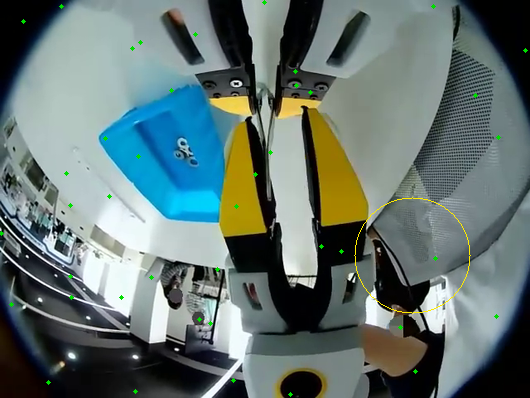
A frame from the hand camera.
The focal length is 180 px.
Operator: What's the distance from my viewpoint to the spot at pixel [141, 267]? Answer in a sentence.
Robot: The spot at pixel [141, 267] lies at roughly 266.4cm from the camera.
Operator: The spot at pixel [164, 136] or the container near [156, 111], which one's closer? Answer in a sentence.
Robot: Depth-wise, of the container near [156, 111] and the spot at pixel [164, 136], the nearer is the container near [156, 111].
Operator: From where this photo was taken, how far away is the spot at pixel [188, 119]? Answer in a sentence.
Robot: Relative to the camera, the spot at pixel [188, 119] sits at a depth of 11.6cm.
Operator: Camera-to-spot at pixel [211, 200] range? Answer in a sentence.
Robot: The distance between the lens and the spot at pixel [211, 200] is 23.9cm.
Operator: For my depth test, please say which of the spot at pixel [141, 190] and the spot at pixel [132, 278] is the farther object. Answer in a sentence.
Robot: Between the spot at pixel [141, 190] and the spot at pixel [132, 278], the greater distance from the camera belongs to the spot at pixel [132, 278].
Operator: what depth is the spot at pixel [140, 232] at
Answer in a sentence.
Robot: The spot at pixel [140, 232] lies at roughly 51.8cm from the camera.
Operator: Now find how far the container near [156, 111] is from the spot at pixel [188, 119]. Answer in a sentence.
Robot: The segment joining the spot at pixel [188, 119] and the container near [156, 111] has a length of 2.6cm.
